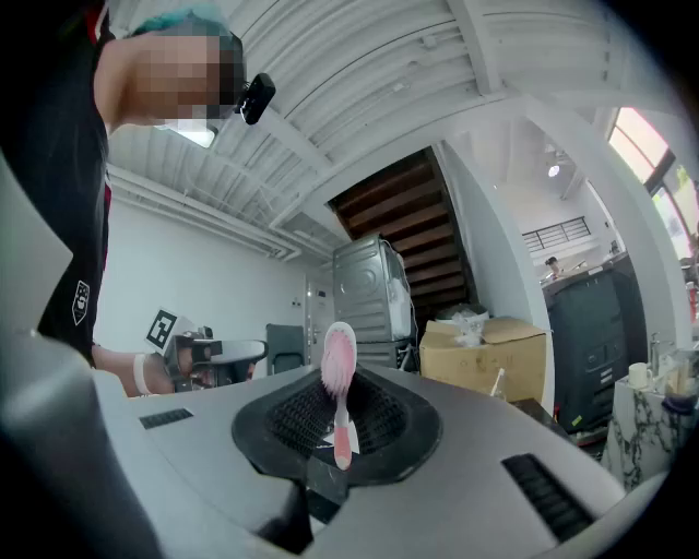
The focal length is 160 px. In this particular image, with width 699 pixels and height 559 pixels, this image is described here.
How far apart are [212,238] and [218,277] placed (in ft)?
1.896

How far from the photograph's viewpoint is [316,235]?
2.456 metres

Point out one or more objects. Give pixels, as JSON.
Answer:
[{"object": "pink toothbrush", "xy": [338, 383]}]

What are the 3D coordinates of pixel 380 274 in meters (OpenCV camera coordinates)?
(0.222, -0.027, 1.190)

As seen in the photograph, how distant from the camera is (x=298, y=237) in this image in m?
2.259

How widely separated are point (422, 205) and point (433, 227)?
12.54 inches

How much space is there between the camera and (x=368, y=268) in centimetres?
125.6

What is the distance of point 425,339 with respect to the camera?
89.1 centimetres

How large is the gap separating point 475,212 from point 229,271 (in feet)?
9.466

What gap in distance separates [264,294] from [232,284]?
1.638ft

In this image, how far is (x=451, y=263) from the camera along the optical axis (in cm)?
203.9

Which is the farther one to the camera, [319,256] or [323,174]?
[319,256]

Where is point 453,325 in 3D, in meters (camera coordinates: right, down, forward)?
(0.732, 0.337, 1.031)

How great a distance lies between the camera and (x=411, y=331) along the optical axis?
1.209 meters

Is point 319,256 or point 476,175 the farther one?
point 319,256

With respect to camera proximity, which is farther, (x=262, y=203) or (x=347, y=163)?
(x=262, y=203)

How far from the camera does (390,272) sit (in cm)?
124.7

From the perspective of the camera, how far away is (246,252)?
2239 millimetres
